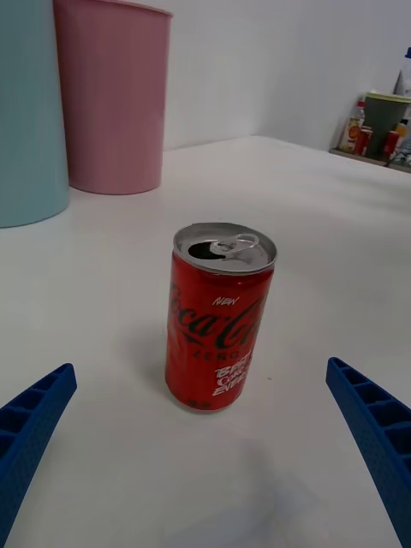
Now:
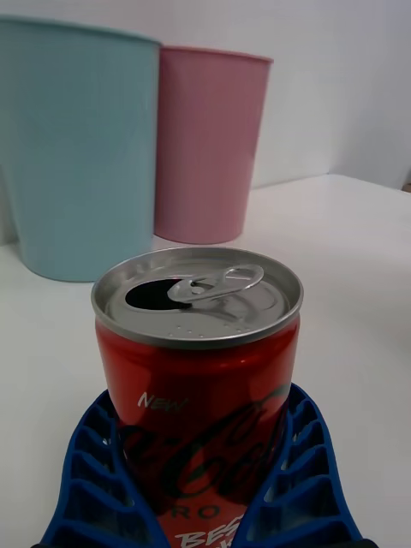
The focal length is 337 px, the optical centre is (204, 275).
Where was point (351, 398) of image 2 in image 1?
hidden
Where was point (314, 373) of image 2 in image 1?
hidden
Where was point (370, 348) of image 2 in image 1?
hidden
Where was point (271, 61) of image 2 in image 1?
[170, 15]
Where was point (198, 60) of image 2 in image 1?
[94, 8]
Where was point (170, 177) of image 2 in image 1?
[82, 128]
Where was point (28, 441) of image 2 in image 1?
out of view
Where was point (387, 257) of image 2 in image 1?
[289, 201]
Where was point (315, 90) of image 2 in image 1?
[231, 50]
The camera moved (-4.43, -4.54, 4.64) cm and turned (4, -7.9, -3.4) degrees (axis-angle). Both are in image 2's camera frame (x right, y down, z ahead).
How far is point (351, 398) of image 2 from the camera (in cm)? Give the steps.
In image 1: hidden, so can't triangulate
Depth ≈ 24.4 cm
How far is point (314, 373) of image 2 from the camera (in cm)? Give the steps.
In image 1: hidden, so can't triangulate
Depth ≈ 26.5 cm
